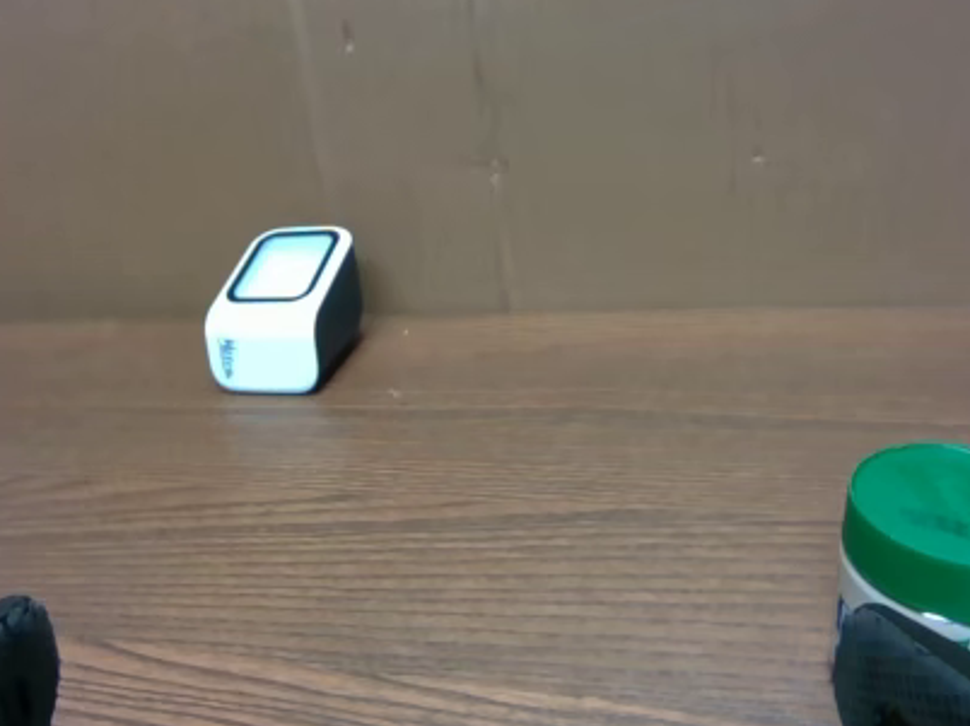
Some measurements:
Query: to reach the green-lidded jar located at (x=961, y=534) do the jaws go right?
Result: Yes.
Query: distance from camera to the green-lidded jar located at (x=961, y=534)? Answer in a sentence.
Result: The green-lidded jar located at (x=961, y=534) appears at a camera distance of 24.0 cm.
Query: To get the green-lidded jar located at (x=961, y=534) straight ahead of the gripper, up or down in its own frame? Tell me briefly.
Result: The gripper should go down.
